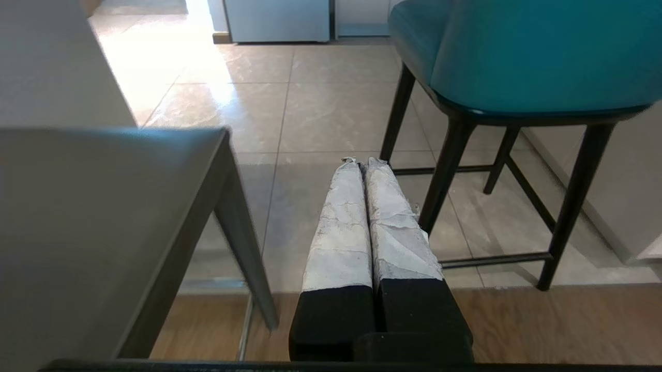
**How far is the grey stool at (103, 216) from where the picture was taken, in mm? A rough figure will do.**
Estimated at 315 millimetres.

**Ranking the spot at pixel (371, 112) and the spot at pixel (30, 352) by distance from the camera, which comes out farther?**
The spot at pixel (371, 112) is farther.

**Is the spot at pixel (23, 35) nearer to the point the photo was taken from than the spot at pixel (416, 22)?**
no

**Please determine how far apart the spot at pixel (266, 47) and the grey stool at (103, 216) are. [mm] A rough figure will do.**
Looks like 2020 millimetres.

**I'd like the distance from the camera to the spot at pixel (266, 47). [mm] A rough figure will do.**
About 2106 millimetres from the camera.

**i need the depth for the spot at pixel (248, 70)
[mm] A rough figure will do.**
Around 1868 millimetres.

